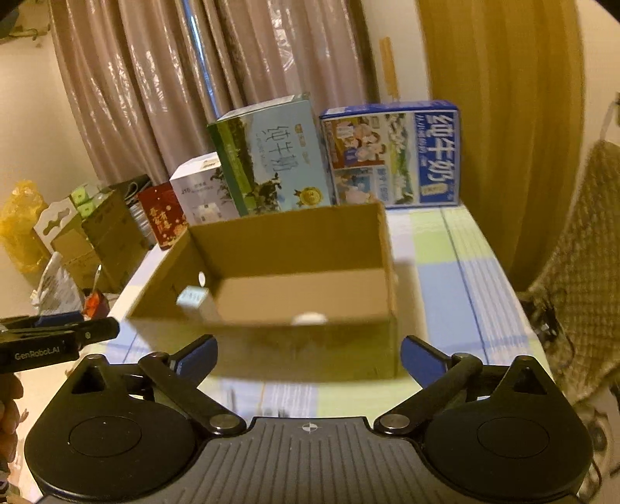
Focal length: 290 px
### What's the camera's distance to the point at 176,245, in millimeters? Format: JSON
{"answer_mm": 446}

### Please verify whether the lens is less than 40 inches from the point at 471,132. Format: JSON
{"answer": true}

